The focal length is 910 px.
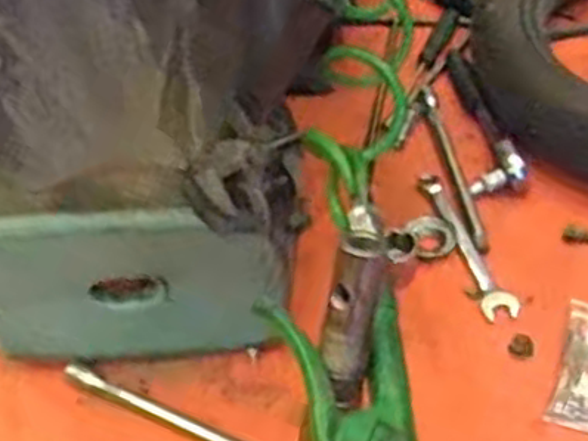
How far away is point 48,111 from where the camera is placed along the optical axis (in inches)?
28.69

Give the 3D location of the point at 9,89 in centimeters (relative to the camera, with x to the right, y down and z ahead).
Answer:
(-21.2, -9.7, 70.9)

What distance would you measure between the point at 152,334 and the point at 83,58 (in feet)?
0.875

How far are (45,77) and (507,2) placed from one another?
1.922ft

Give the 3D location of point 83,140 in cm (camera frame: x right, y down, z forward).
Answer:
(-16.8, -6.2, 75.1)

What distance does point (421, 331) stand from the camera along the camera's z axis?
853mm

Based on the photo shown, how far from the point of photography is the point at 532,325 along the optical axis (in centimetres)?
83.9

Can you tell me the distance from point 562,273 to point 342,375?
0.523 meters

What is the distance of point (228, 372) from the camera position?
0.852 meters

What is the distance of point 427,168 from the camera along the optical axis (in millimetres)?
1006

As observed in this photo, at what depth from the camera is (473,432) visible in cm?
76.4

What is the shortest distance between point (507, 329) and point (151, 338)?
334 mm

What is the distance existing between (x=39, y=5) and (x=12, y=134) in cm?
10.7

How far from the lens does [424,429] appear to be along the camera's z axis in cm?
78.2

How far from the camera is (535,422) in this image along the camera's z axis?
2.481 feet

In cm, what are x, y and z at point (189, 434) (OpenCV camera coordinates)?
(-9.2, 19.0, 79.4)

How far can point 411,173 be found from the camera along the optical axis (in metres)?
1.015

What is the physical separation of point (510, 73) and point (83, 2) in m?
0.524
